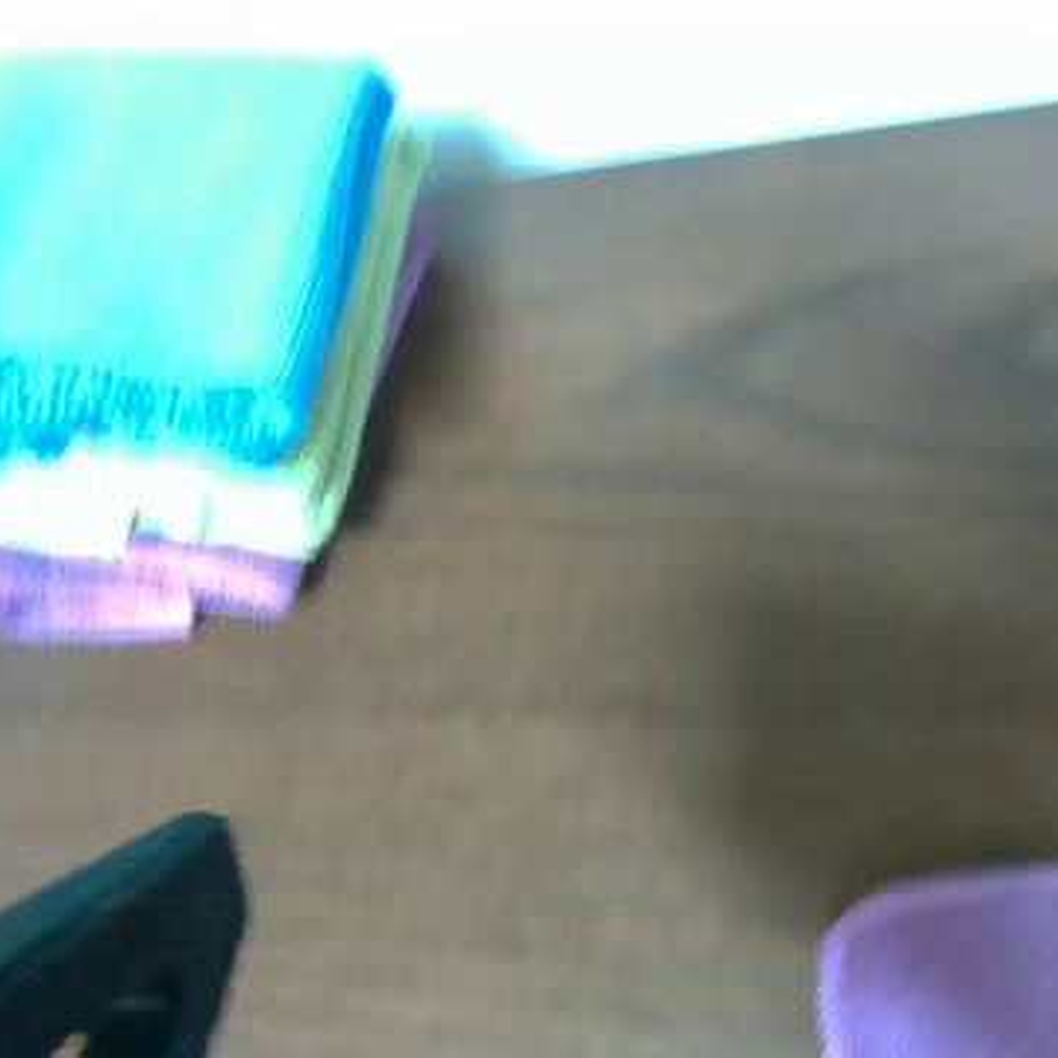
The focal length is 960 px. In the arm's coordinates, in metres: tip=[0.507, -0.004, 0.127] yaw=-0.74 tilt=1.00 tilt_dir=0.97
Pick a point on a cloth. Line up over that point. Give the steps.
Cloth: pixel (69, 274)
Going straight down, the gripper lands at: (782, 985)
Offset right in the image ~ -0.170 m
Offset up in the image ~ 0.164 m
Image right, in the arm's axes = (cos(yaw), sin(yaw)) = (cos(-0.74), sin(-0.74)) = (0.738, -0.674)
Image up, in the arm's axes = (-sin(yaw), cos(yaw)) = (0.674, 0.738)
Move = offset right * image right + offset up * image up = -0.170 * (0.738, -0.674) + 0.164 * (0.674, 0.738) = (-0.015, 0.236) m
Goal = tip + move = (0.507, -0.004) + (-0.015, 0.236) = (0.492, 0.232) m
Distance to move = sqrt((-0.015)**2 + 0.236**2) = 0.236 m
Lined up before moving (within 0.02 m)? 0.236 >= 0.02, so no
